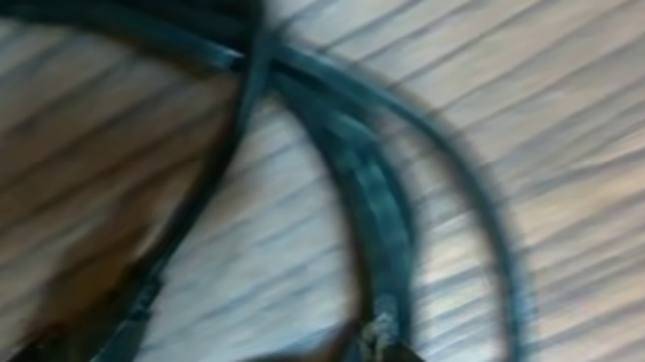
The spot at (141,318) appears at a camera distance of thirteen centimetres.
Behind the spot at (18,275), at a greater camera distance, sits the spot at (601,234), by three centimetres.
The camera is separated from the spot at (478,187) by fourteen centimetres.
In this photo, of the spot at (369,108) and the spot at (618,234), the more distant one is the spot at (618,234).
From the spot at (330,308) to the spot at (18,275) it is six centimetres.
